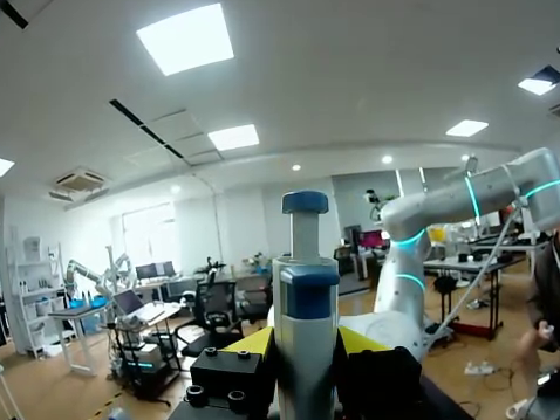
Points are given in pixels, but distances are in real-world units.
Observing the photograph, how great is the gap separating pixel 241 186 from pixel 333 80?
3578 millimetres

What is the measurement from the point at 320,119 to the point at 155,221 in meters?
4.326

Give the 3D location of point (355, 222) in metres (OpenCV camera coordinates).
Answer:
(1.710, 0.280, 5.464)

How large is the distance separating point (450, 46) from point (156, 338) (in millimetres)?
4203

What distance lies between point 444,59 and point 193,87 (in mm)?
2323

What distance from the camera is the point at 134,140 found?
8.387 ft

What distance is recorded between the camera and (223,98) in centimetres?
226.0

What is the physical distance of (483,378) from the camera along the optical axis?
3.239ft

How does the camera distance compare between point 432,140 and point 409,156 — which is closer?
point 432,140

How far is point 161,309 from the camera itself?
2.002m

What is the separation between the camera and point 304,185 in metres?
5.465

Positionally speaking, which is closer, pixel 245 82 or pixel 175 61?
pixel 175 61

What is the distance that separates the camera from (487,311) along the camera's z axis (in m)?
1.999

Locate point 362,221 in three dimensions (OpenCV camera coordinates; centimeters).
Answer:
(188.2, 25.2, 547.1)

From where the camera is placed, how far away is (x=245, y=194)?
5369mm

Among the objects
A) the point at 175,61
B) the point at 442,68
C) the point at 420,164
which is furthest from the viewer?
the point at 420,164

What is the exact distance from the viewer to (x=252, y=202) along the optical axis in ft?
17.511

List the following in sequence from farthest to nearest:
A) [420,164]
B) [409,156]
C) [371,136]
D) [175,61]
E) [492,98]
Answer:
[420,164] → [409,156] → [371,136] → [492,98] → [175,61]

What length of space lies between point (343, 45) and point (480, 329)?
2.813 metres

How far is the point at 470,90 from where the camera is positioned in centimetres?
208.2

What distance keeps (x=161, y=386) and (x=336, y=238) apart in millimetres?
4513

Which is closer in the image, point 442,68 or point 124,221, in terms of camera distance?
point 442,68

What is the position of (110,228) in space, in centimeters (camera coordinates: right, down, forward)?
(-428.8, 34.7, 521.5)
